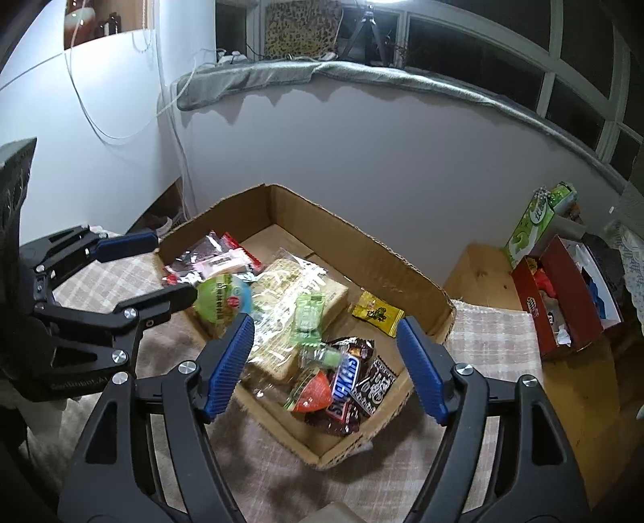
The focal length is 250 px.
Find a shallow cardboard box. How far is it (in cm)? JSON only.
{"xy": [385, 257], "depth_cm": 22.4}
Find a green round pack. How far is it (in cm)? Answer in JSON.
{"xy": [223, 302], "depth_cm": 18.0}
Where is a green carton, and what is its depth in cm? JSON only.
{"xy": [531, 229], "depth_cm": 53.2}
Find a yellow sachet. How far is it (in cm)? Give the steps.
Position in the image: (376, 313)
Opposite edges: (371, 324), (384, 301)
Span in the image = √((384 − 371)² + (324 − 301)²) = 26 px
Physical span ≈ 2.5 cm
Distance from the camera = focal length × physical span / span in the image = 250 × 2.5 / 26 = 24.0 cm
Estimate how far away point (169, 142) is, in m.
0.599
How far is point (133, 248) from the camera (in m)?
0.150
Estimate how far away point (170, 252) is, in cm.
23.3
